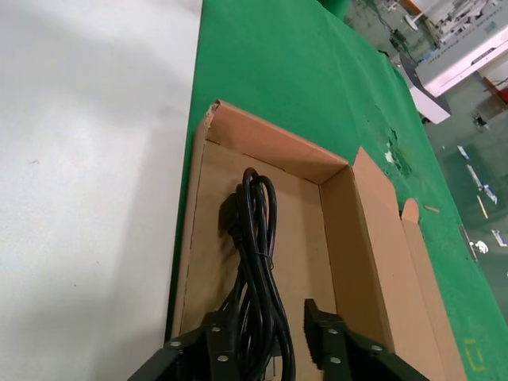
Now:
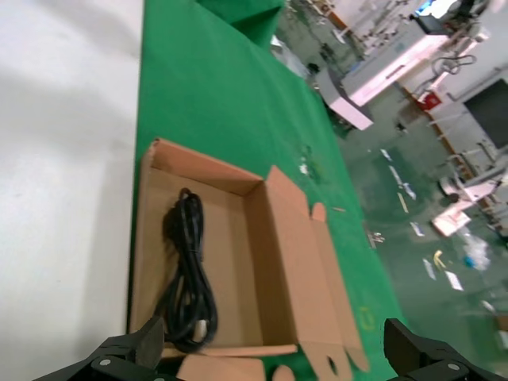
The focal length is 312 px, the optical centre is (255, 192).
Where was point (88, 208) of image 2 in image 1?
[125, 186]
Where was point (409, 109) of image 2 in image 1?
[491, 102]
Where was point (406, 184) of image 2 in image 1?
[486, 186]
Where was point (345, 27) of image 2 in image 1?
[419, 12]
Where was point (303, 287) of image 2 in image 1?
[402, 311]
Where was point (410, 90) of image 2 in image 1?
[494, 81]
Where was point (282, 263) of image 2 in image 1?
[376, 276]
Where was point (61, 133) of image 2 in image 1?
[99, 90]
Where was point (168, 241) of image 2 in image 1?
[226, 237]
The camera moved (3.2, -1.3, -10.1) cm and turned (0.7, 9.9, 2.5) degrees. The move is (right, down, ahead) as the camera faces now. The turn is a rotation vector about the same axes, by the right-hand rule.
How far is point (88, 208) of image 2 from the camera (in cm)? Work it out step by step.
In image 1: (125, 186)
Lens distortion: small
Without the rotation = (125, 186) rotated by (-0.7, -9.9, -2.5) degrees = (56, 197)
Shift in x = 56 - 88 = -32 px
Pixels from centre = 56 - 255 = -199 px
Depth = (focal length × move right - pixels from centre × move ahead) / shift = (312 × 3.2 - (-199) × (-10.1)) / (-32) = (998.4 - 2009.9) / (-32) = -1011.5 / (-32) = 31.6 cm
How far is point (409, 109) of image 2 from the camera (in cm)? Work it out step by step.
In image 1: (491, 102)
Lens distortion: small
Without the rotation = (491, 102) rotated by (-0.7, -9.9, -2.5) degrees = (411, 107)
Shift in x = 411 - 409 = 2 px, too small to triangulate
Depth by eye ≈ 665.0 cm
